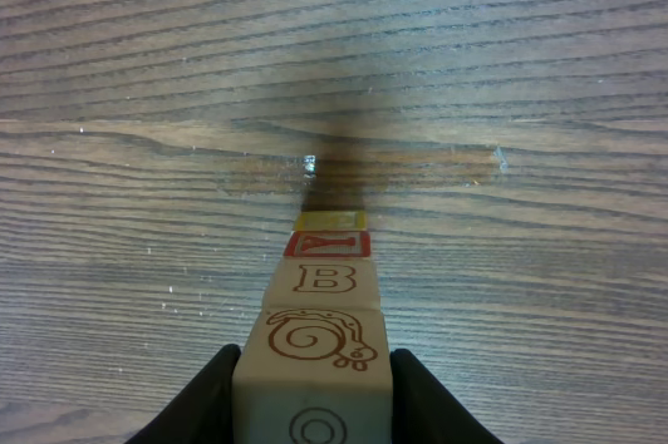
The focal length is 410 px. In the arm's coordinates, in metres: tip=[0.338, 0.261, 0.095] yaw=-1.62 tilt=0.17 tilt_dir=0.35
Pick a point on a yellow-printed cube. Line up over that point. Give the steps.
Yellow-printed cube: at (314, 221)
Going straight down, the gripper lands at: (325, 368)
Gap right in the image ≈ -0.012 m
Gap up in the image ≈ 0.010 m
Image right, in the arm's axes = (cos(yaw), sin(yaw)) = (cos(-1.62), sin(-1.62)) = (-0.049, -0.999)
Image up, in the arm's axes = (-sin(yaw), cos(yaw)) = (0.999, -0.049)
Move = gap right · image right + gap up · image up = -0.012 · (-0.049, -0.999) + 0.010 · (0.999, -0.049) = (0.011, 0.011) m
Target = tip + move = (0.338, 0.261) + (0.011, 0.011) = (0.349, 0.272) m
Length of the move = √(0.011² + 0.011²) = 0.016 m
Lined up before moving (within 0.02 m)? 0.016 < 0.02, so yes
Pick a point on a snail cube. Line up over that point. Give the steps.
Snail cube: at (312, 376)
Going straight down, the gripper lands at: (325, 368)
Gap right in the image ≈ -0.002 m
Gap up in the image ≈ 0.011 m
Image right, in the arm's axes = (cos(yaw), sin(yaw)) = (cos(-1.62), sin(-1.62)) = (-0.049, -0.999)
Image up, in the arm's axes = (-sin(yaw), cos(yaw)) = (0.999, -0.049)
Move = gap right · image right + gap up · image up = -0.002 · (-0.049, -0.999) + 0.011 · (0.999, -0.049) = (0.011, 0.001) m
Target = tip + move = (0.338, 0.261) + (0.011, 0.001) = (0.349, 0.262) m
Length of the move = √(0.011² + 0.001²) = 0.011 m
Lined up before moving (within 0.02 m)? 0.011 < 0.02, so yes
